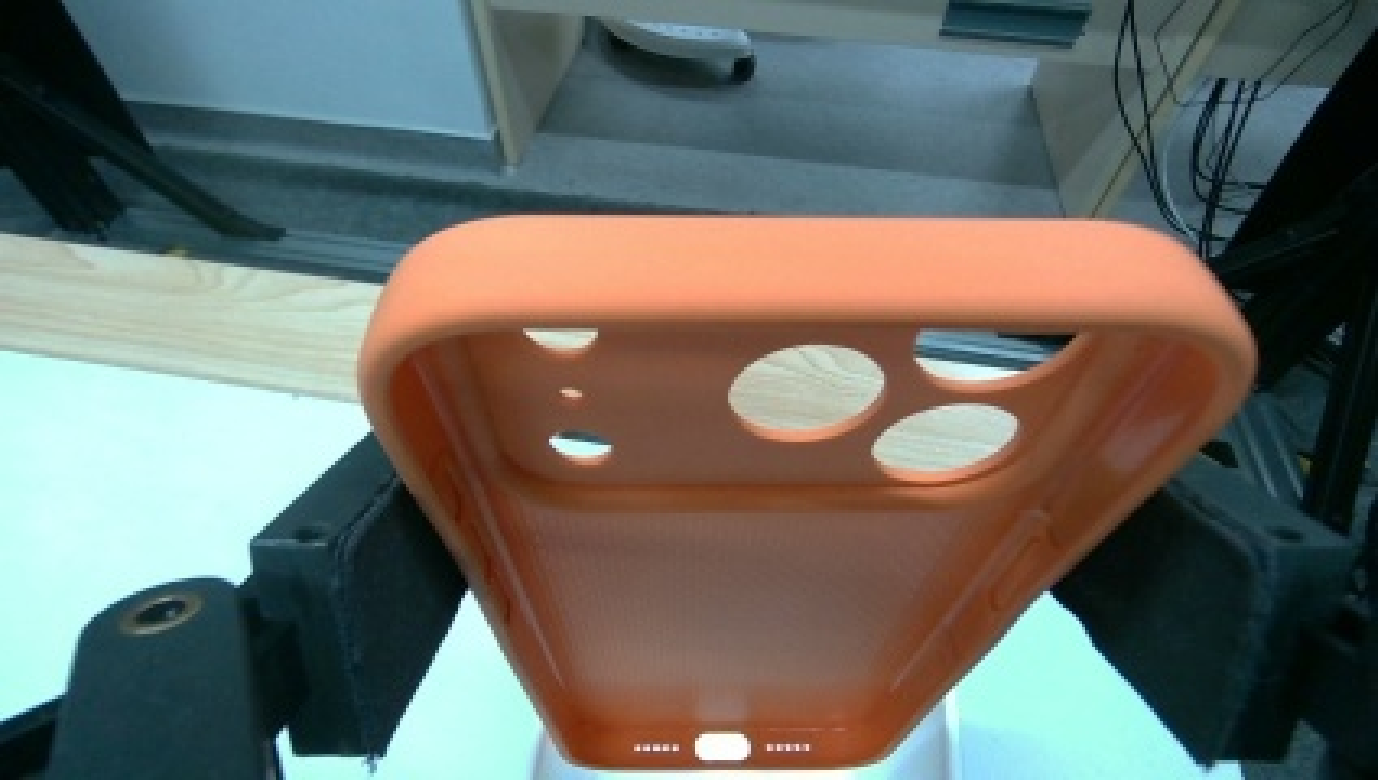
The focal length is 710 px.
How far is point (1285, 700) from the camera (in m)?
0.065
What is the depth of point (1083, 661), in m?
0.263
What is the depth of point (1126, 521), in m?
0.078
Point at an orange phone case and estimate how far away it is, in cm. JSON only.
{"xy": [797, 489], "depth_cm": 8.2}
